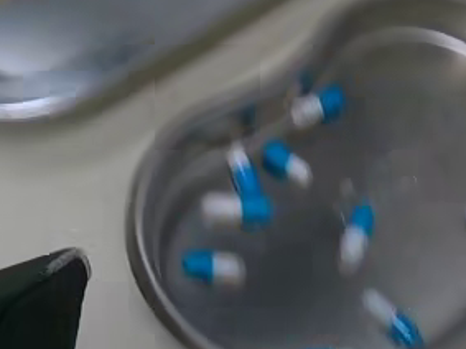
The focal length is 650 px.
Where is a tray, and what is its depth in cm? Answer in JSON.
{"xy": [448, 81], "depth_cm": 25.4}
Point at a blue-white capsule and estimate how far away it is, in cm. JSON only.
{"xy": [397, 326], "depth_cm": 21.4}
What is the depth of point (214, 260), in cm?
21.6
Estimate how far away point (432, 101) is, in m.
0.251
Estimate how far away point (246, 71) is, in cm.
25.5
